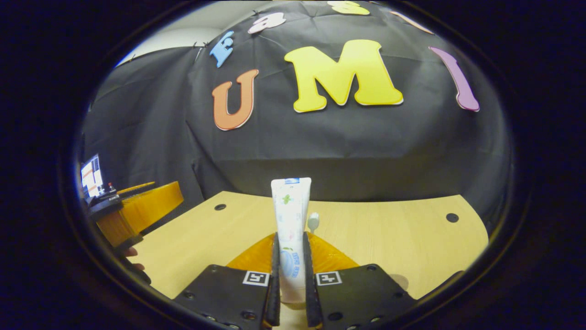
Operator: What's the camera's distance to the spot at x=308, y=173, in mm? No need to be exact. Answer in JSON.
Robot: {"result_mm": 460}
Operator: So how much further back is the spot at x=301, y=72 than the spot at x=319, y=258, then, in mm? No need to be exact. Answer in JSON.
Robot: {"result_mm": 304}
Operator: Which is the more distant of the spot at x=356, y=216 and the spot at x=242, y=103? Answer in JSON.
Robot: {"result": "spot at x=242, y=103"}
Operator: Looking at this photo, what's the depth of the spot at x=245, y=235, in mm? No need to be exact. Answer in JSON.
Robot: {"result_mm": 341}
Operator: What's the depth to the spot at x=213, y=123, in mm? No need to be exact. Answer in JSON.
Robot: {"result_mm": 603}
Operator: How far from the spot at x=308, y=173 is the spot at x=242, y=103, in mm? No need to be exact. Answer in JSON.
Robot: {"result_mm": 402}
